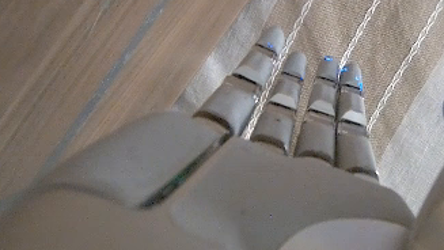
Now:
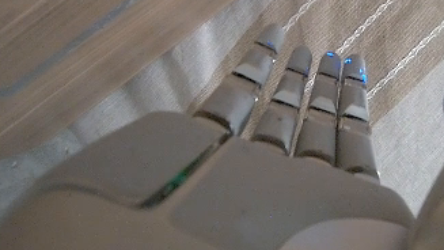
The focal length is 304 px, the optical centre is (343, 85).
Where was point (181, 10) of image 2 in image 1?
[182, 49]
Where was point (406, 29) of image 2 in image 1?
out of view
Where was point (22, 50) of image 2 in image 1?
[25, 146]
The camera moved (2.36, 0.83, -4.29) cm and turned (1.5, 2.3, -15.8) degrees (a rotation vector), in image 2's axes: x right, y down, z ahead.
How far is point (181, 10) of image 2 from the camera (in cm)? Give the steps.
Same point in image 1: (182, 49)
Lens distortion: small, but non-square pixels can throw off triangulation
Depth ~ 44.3 cm
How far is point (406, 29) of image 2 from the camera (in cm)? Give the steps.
Same point in image 1: out of view, so can't triangulate
Depth ~ 60.4 cm
